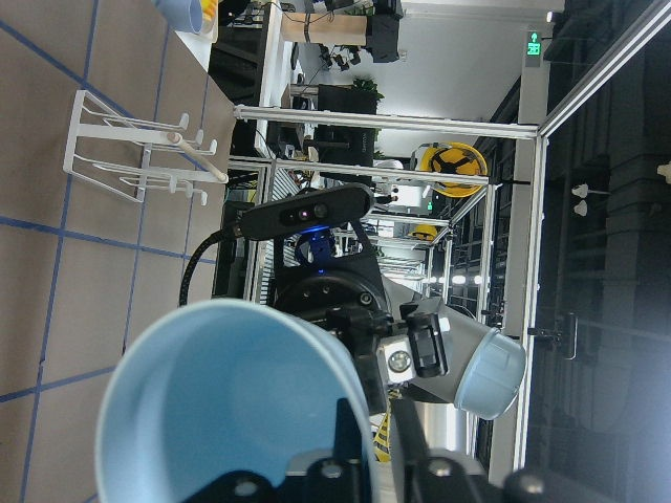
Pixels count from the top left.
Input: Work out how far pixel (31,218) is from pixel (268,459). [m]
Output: 0.63 m
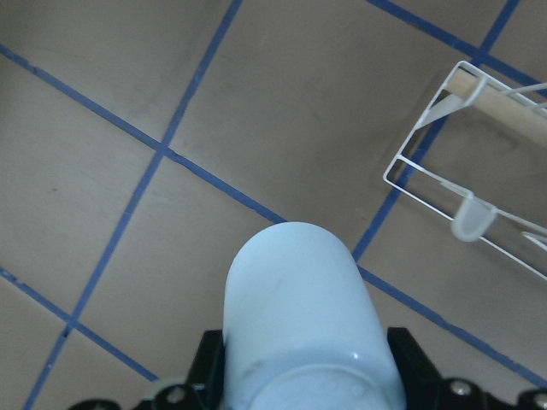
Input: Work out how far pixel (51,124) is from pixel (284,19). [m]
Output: 0.29 m
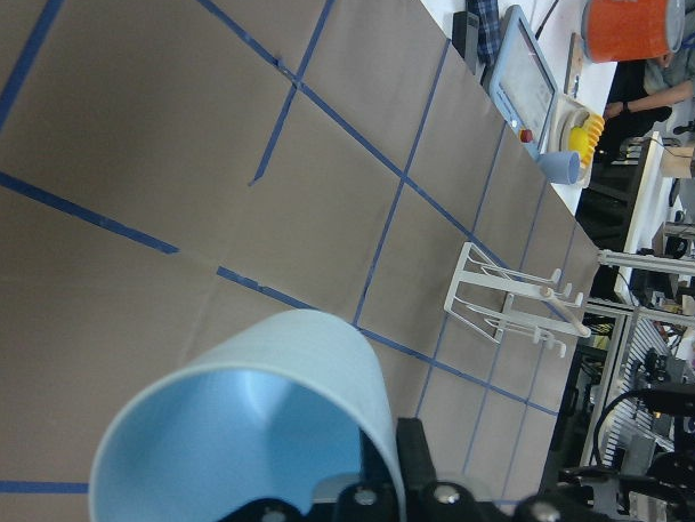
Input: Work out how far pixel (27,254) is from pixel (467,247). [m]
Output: 0.71 m
